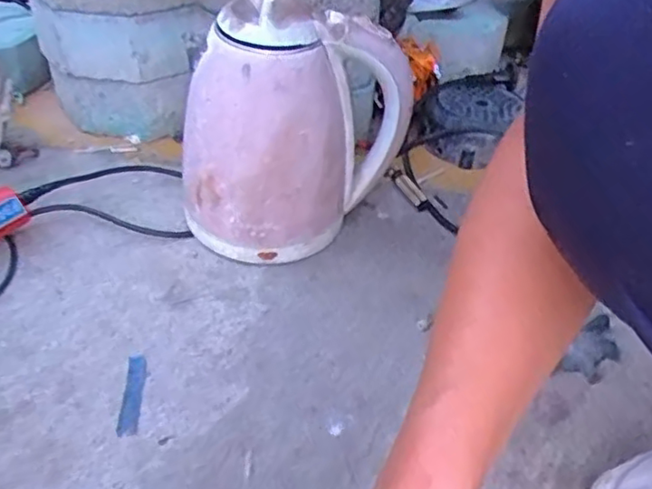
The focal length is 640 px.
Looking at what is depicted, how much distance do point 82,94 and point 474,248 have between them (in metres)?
0.55

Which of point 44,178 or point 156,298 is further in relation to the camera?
point 44,178

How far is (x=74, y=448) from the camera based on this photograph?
45.0 cm

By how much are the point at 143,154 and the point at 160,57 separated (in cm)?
10.9

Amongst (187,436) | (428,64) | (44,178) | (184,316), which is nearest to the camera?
(187,436)

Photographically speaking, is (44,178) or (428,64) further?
(428,64)

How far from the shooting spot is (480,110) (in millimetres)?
767

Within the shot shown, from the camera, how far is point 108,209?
0.64 meters

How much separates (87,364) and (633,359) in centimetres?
44.8

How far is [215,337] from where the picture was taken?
538 millimetres

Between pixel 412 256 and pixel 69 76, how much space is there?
1.380ft

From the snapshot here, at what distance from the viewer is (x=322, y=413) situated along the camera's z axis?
49.3 centimetres

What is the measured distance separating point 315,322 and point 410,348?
84 millimetres

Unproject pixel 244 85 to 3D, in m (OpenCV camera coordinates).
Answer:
(-0.065, -0.126, 0.509)

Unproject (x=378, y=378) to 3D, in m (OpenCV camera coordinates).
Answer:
(0.042, 0.108, 0.521)

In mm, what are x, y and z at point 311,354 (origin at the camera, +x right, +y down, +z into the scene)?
(-12, 91, 534)

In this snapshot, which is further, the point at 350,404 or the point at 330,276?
the point at 330,276

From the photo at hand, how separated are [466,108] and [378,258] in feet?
0.85

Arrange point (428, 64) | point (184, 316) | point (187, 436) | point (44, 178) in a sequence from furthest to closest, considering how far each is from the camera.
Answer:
point (428, 64)
point (44, 178)
point (184, 316)
point (187, 436)

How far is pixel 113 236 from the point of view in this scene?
0.62 m

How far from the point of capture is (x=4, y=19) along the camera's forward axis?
0.82m

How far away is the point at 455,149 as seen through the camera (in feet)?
2.49

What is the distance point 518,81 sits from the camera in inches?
32.00
